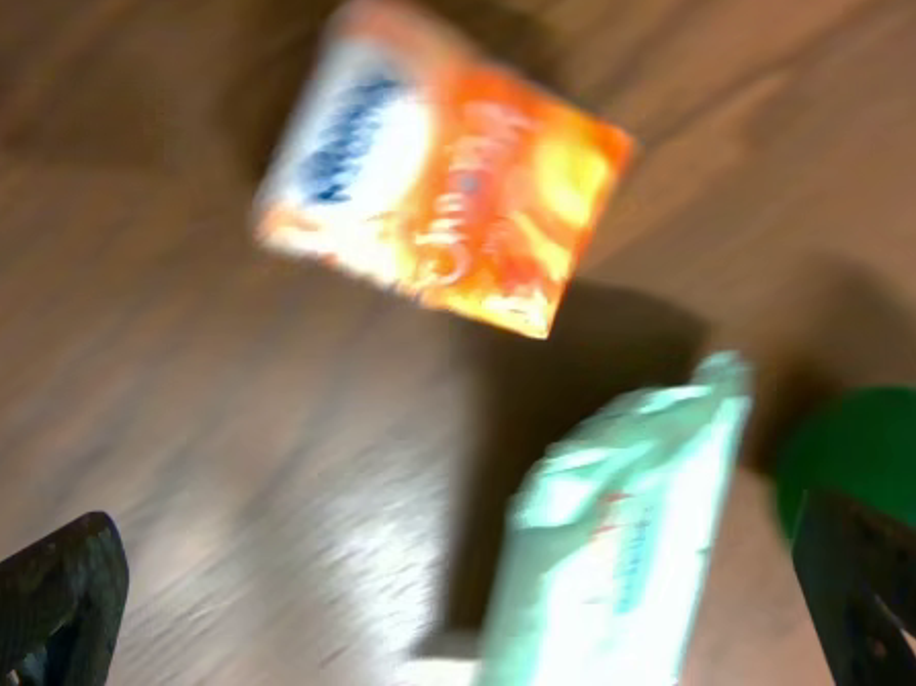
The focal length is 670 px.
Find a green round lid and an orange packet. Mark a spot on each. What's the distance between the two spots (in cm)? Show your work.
Green round lid: pixel (910, 484), depth ≈ 18.5 cm
Orange packet: pixel (439, 162), depth ≈ 14.2 cm
Offset across the image ≈ 15.4 cm
Depth offset = 18.5 - 14.2 = 4.3 cm
Total distance = √(offset across the image² + depth offset²) = √(15.4² + 4.3²) = 16.0 cm
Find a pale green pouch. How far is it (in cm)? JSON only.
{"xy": [603, 545], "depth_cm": 16.9}
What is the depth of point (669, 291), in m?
0.20
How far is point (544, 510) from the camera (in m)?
0.17
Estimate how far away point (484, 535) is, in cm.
20.5
